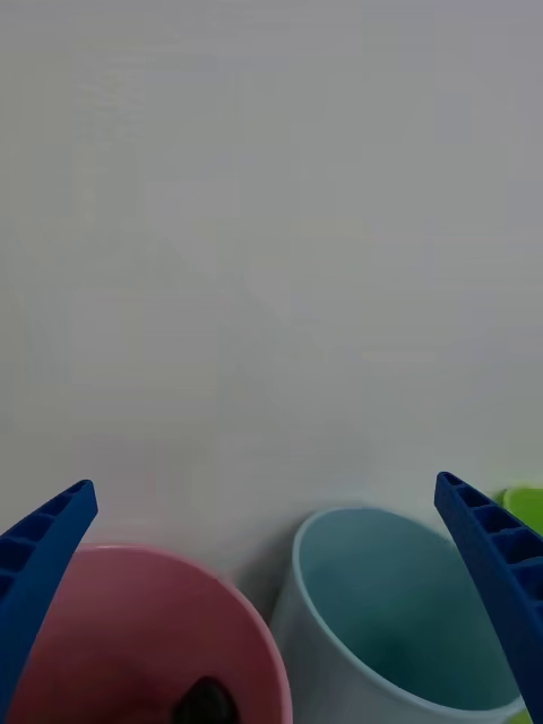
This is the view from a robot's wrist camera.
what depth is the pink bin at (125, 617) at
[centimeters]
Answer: ~27.7 centimeters
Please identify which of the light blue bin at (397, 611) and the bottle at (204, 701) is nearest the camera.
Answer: The bottle
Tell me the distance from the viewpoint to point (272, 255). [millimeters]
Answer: ~262 millimeters
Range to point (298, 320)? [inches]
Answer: ~11.2 inches
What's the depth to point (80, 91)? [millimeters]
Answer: ~205 millimeters
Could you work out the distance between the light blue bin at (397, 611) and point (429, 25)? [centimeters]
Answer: ~42.5 centimeters
